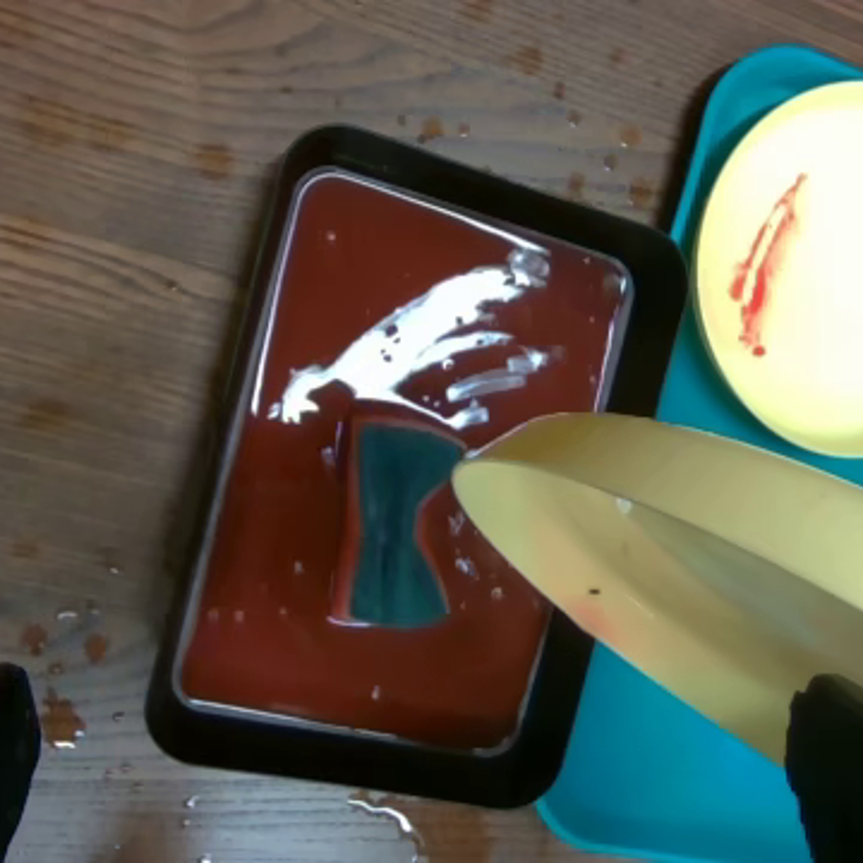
[request] which way does the black tray located at (207,739) need to move to get to the yellow plate located at (857,250)? left or right?
[reply] right
[request] With the yellow plate located at (857,250) as the fixed target, is the black tray located at (207,739) moved down or up in the image?
[reply] up
[request] Is 400mm of forward travel too little to carry the fingertips to the point where they line up with the black tray located at (207,739)? Write 1 for yes and 0 for no.
[reply] 0
